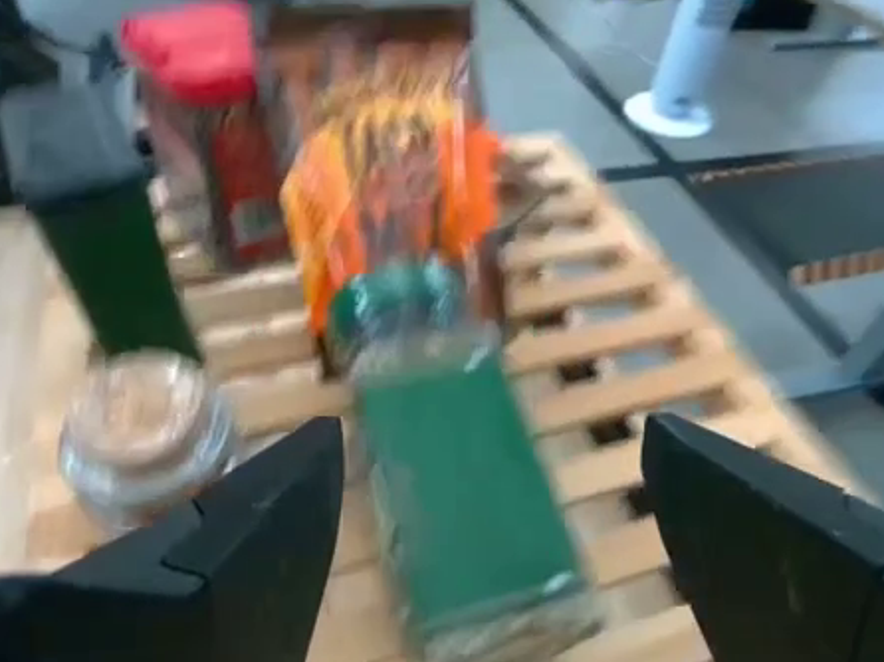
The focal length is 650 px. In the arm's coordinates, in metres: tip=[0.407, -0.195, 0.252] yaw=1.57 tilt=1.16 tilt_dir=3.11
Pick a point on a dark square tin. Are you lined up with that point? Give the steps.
Dark square tin: at (102, 215)
Where the gripper would land, going straight down: (463, 578)
Error right in the image ≈ -0.096 m
Error up in the image ≈ 0.078 m
Image right, in the arm's axes = (cos(yaw), sin(yaw)) = (cos(1.57), sin(1.57)) = (0.001, 1.000)
Image up, in the arm's axes = (-sin(yaw), cos(yaw)) = (-1.000, 0.001)
Move = error right · image right + error up · image up = -0.096 · (0.001, 1.000) + 0.078 · (-1.000, 0.001) = (-0.078, -0.096) m
New position = tip + move = (0.407, -0.195) + (-0.078, -0.096) = (0.329, -0.291) m
Length of the move = √((-0.078)² + (-0.096)²) = 0.124 m
Lined up (within 0.02 m)? 0.124 ≥ 0.02, so no
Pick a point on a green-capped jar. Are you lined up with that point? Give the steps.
Green-capped jar: at (458, 474)
Where the gripper would land, going straight down: (463, 578)
Error right in the image ≈ -0.001 m
Error up in the image ≈ 0.023 m
Image right, in the arm's axes = (cos(yaw), sin(yaw)) = (cos(1.57), sin(1.57)) = (0.001, 1.000)
Image up, in the arm's axes = (-sin(yaw), cos(yaw)) = (-1.000, 0.001)
Move = error right · image right + error up · image up = -0.001 · (0.001, 1.000) + 0.023 · (-1.000, 0.001) = (-0.023, -0.001) m
New position = tip + move = (0.407, -0.195) + (-0.023, -0.001) = (0.384, -0.196) m
Length of the move = √((-0.023)² + (-0.001)²) = 0.023 m
Lined up (within 0.02 m)? 0.023 ≥ 0.02, so no
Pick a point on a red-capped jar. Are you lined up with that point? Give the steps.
Red-capped jar: at (211, 135)
Where the gripper would land, going straight down: (463, 578)
Error right in the image ≈ -0.083 m
Error up in the image ≈ 0.135 m
Image right, in the arm's axes = (cos(yaw), sin(yaw)) = (cos(1.57), sin(1.57)) = (0.001, 1.000)
Image up, in the arm's axes = (-sin(yaw), cos(yaw)) = (-1.000, 0.001)
Move = error right · image right + error up · image up = -0.083 · (0.001, 1.000) + 0.135 · (-1.000, 0.001) = (-0.135, -0.083) m
New position = tip + move = (0.407, -0.195) + (-0.135, -0.083) = (0.272, -0.278) m
Length of the move = √((-0.135)² + (-0.083)²) = 0.158 m
Lined up (within 0.02 m)? 0.158 ≥ 0.02, so no
